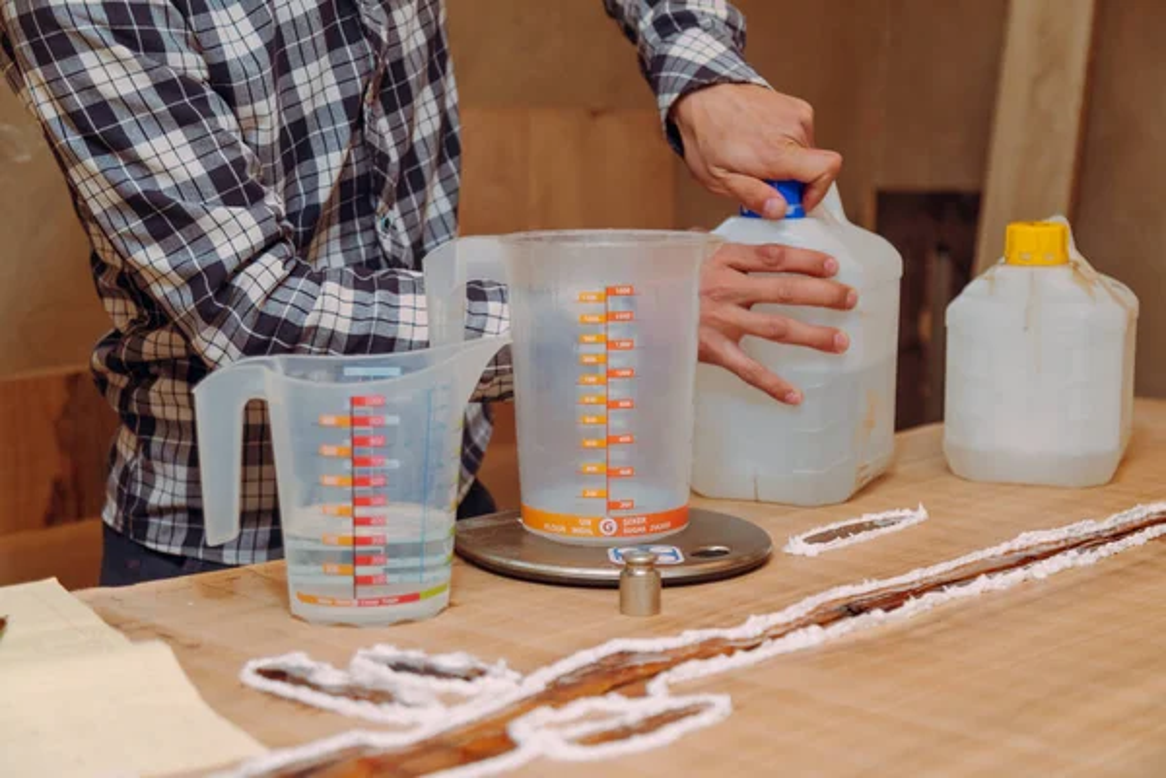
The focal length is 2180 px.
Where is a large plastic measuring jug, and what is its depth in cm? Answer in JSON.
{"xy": [350, 473], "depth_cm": 128.6}
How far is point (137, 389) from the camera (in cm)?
166.5
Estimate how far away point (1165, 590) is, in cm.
135.2
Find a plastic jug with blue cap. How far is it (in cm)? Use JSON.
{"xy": [828, 384], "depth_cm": 156.8}
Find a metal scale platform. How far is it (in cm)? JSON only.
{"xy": [603, 563], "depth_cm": 136.3}
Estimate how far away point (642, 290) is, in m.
1.39
